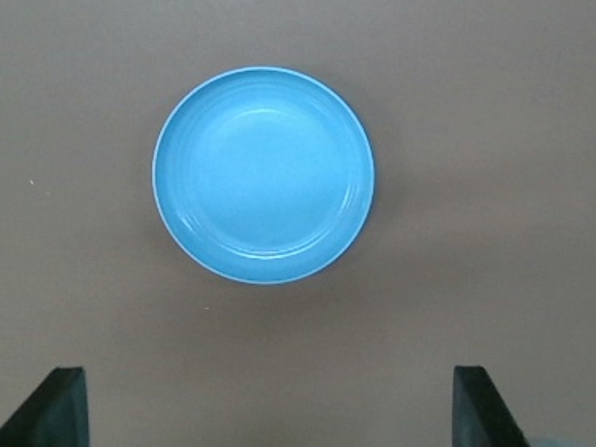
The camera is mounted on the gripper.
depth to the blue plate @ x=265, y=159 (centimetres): 57.1
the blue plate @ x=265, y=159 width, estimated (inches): 7.8
